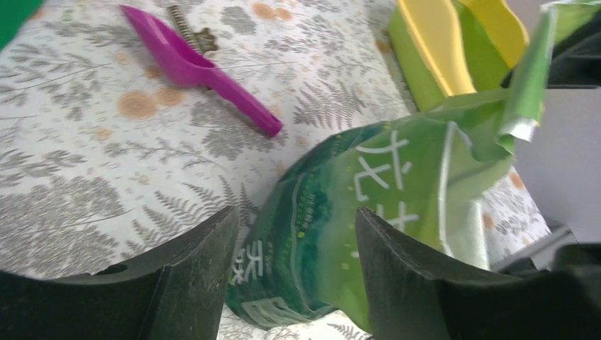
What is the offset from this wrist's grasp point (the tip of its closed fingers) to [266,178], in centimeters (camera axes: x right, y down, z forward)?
(-4.4, -1.2, 24.1)

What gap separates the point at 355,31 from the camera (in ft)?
2.032

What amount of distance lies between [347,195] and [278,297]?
0.106m

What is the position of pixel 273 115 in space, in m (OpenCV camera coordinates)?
(-0.037, -0.077, 0.407)

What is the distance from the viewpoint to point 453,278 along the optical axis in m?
0.066

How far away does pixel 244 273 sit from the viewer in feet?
0.959

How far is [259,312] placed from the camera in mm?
280

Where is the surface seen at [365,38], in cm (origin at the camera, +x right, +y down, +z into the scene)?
(13.1, -27.8, 62.5)

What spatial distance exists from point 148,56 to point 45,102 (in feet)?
0.419

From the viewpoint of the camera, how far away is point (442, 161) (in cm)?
16.6

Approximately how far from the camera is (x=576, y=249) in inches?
16.19

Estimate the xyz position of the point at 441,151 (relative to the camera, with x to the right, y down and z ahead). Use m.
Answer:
(0.077, -0.012, 0.167)

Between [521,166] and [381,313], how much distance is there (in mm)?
805

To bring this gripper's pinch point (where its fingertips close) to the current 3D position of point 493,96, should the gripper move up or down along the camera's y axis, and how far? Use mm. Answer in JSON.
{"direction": "up", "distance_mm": 60}

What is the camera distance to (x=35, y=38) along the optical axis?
0.335 m

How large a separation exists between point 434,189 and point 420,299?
0.365ft

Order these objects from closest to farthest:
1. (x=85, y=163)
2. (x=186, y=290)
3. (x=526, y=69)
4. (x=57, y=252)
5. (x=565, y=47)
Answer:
1. (x=186, y=290)
2. (x=526, y=69)
3. (x=565, y=47)
4. (x=57, y=252)
5. (x=85, y=163)

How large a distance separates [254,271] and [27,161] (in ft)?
0.785

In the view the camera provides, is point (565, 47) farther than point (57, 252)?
No

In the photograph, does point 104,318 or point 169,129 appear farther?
point 169,129

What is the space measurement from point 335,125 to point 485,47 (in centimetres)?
48.2

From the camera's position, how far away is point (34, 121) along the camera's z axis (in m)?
0.302

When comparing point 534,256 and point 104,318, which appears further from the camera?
point 534,256

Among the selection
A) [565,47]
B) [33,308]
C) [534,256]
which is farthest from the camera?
[534,256]

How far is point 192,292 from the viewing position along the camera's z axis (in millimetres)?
88

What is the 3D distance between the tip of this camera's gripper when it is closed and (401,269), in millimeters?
72

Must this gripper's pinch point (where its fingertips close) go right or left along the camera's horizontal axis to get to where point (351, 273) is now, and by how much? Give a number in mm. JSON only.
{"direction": "right", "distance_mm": 34}
